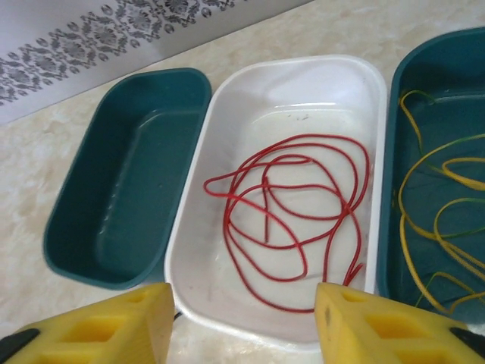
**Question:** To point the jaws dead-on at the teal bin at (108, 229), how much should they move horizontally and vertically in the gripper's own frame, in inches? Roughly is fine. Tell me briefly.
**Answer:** Shift 7 inches to the left and 5 inches down.

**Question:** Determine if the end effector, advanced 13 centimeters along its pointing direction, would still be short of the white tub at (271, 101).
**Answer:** yes

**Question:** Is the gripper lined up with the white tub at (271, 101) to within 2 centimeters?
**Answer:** no

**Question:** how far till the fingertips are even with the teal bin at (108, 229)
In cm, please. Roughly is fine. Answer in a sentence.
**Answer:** The gripper's remaining advance to be level with the teal bin at (108, 229) is 24 centimeters.

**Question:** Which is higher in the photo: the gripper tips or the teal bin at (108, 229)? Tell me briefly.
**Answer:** In the photo, the teal bin at (108, 229) appears higher than the gripper tips.

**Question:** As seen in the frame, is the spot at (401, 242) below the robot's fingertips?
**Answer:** No.

